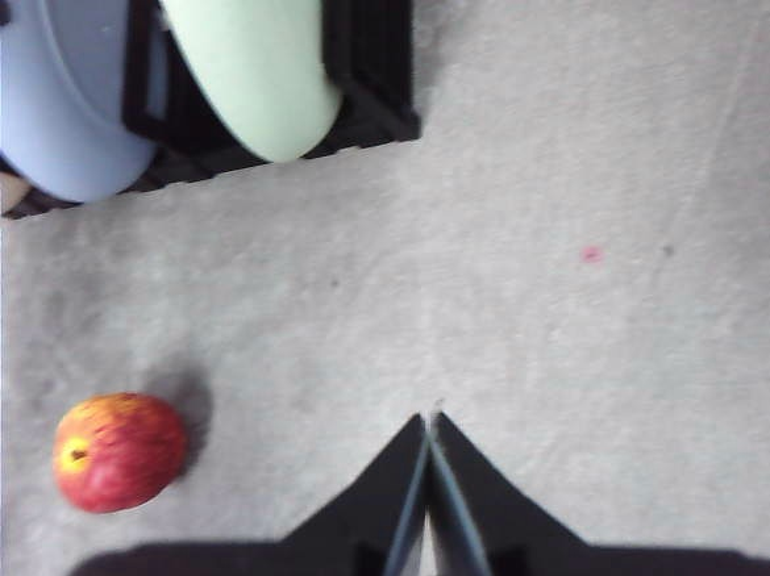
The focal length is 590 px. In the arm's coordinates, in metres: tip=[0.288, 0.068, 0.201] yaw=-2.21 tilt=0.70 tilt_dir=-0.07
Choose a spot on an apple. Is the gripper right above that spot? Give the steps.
Apple: pixel (121, 443)
Where the gripper would land: (580, 433)
Error right in the image ≈ -0.266 m
Error up in the image ≈ -0.009 m
Image right, in the arm's axes = (cos(yaw), sin(yaw)) = (cos(-2.21), sin(-2.21)) = (-0.597, -0.803)
Image up, in the arm's axes = (-sin(yaw), cos(yaw)) = (0.803, -0.597)
Move = error right × image right + error up × image up = -0.266 × (-0.597, -0.803) + (-0.009) × (0.803, -0.597) = (0.152, 0.219) m
New position = tip + move = (0.288, 0.068) + (0.152, 0.219) = (0.440, 0.287) m
Distance to move = √(0.152² + 0.219²) = 0.267 m
Lined up (within 0.02 m)? 0.267 ≥ 0.02, so no
